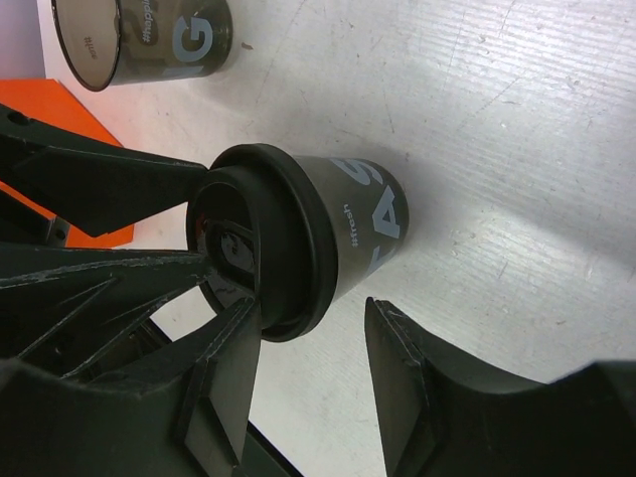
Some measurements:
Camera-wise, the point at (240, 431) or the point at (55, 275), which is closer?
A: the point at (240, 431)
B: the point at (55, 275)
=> A: the point at (240, 431)
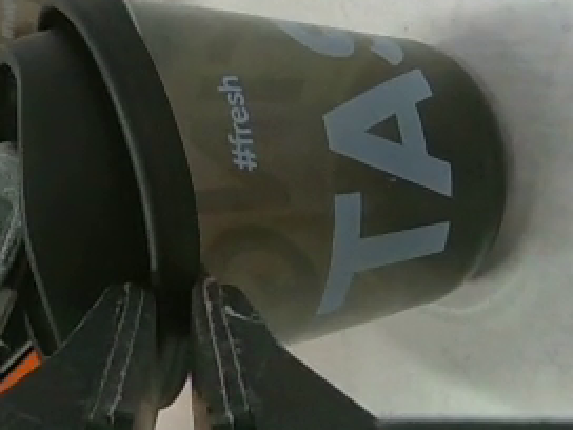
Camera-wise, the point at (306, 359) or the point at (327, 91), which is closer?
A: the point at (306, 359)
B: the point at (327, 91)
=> B: the point at (327, 91)
